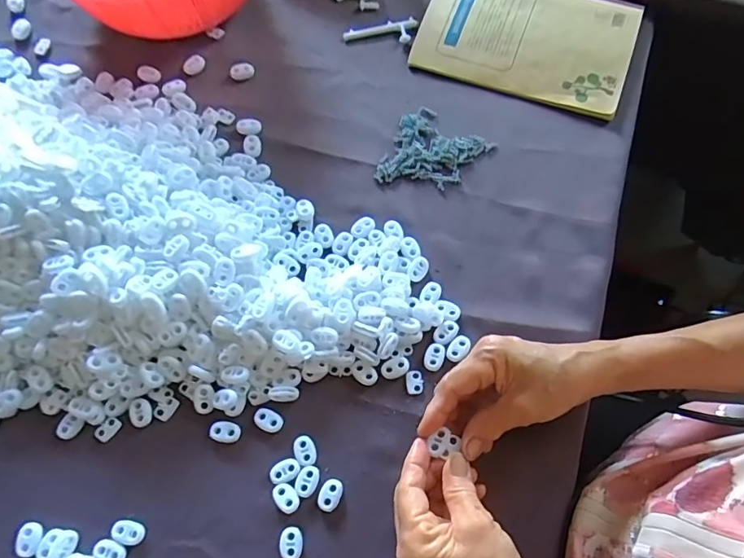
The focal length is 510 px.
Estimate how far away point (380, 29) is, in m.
0.507
